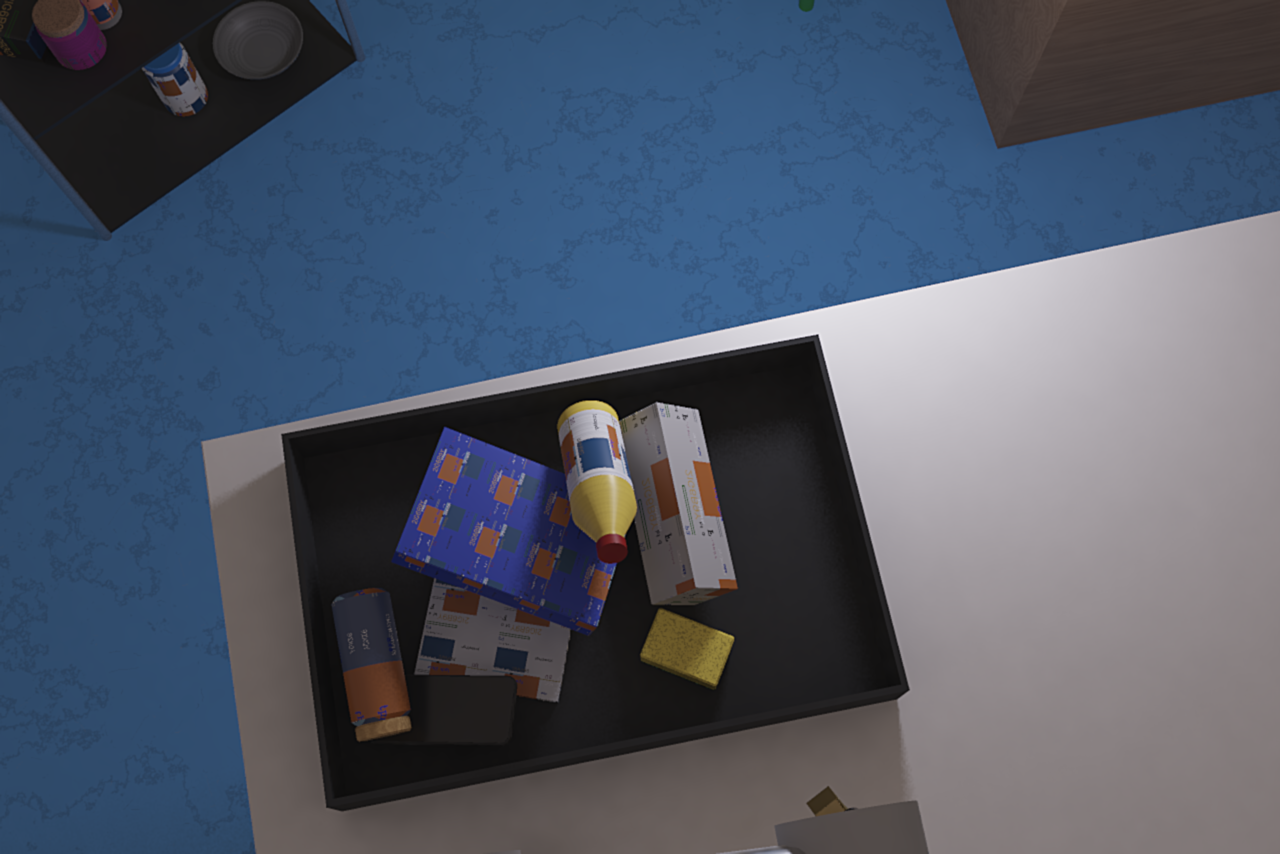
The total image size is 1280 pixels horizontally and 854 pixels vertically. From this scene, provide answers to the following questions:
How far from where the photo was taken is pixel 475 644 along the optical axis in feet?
4.901

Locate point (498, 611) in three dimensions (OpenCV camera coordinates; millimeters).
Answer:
(-154, 201, 1505)

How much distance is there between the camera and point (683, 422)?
1.513m

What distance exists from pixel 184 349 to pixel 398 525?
0.976 metres

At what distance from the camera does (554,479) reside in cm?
147.8

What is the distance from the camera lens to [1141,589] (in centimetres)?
152.1

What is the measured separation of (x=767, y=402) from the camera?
62.57 inches

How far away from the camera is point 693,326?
2.355 meters

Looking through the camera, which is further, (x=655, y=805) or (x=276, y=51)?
(x=276, y=51)

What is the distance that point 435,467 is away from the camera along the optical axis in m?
1.444

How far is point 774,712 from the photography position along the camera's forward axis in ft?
4.619

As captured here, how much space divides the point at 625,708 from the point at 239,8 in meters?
1.635

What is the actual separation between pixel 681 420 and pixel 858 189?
3.496 feet

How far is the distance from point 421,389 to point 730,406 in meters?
0.873

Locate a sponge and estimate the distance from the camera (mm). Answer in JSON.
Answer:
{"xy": [687, 649], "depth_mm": 1464}

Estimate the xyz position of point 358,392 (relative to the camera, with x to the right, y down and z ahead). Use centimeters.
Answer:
(-47.2, -5.8, 232.1)

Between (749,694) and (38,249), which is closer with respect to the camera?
(749,694)

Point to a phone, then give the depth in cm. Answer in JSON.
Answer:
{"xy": [458, 711], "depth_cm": 144.7}

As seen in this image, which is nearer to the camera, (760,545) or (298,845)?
(298,845)
